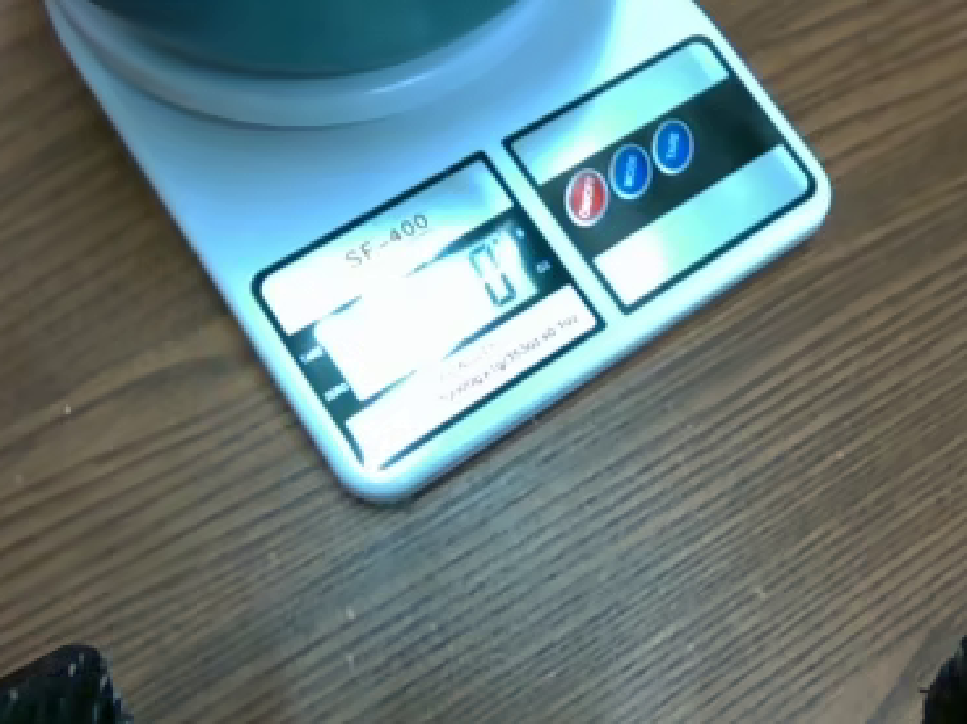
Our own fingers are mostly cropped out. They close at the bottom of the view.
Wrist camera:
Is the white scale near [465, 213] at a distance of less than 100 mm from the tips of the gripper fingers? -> No
